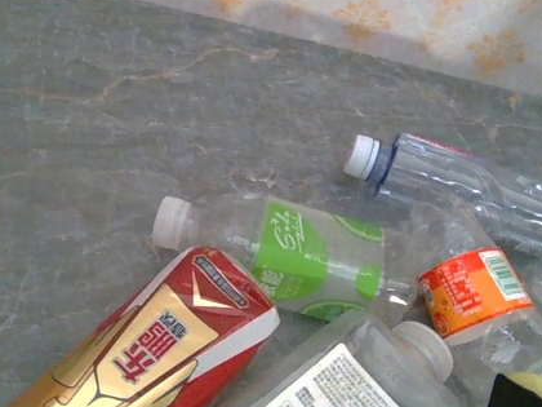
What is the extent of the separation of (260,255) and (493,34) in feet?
1.264

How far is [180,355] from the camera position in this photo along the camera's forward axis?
232mm

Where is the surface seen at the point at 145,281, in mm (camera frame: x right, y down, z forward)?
(-82, 50, 322)

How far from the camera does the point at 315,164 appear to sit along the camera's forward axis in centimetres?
42.8

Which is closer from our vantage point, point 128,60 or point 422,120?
point 128,60

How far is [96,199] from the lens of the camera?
1.160 feet

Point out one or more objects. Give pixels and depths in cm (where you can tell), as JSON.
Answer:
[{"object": "red-and-gold bottle", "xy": [134, 385], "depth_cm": 21.8}, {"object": "orange-labelled bottle", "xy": [476, 295], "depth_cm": 31.2}, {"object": "clear white-capped bottle", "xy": [470, 185]}, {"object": "green-labelled bottle", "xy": [309, 256], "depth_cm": 29.5}]

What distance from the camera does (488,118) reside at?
1.734ft

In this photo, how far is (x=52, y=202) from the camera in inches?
13.52

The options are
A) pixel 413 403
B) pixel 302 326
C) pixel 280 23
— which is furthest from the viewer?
pixel 280 23

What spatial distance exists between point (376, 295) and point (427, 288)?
0.054 meters

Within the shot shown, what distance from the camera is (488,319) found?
30.6 cm

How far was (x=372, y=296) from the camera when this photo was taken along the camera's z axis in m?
0.297

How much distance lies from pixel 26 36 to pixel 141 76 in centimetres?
11.4

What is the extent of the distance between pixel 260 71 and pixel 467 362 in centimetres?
31.5

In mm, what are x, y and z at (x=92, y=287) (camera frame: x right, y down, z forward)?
(-112, 53, 310)

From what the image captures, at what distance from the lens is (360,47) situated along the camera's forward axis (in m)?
0.550

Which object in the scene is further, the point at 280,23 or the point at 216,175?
the point at 280,23
